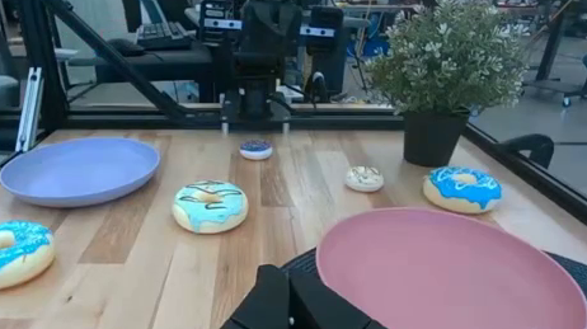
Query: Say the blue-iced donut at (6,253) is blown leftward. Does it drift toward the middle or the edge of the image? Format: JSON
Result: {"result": "the edge"}
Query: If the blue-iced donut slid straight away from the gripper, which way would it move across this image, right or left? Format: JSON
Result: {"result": "left"}
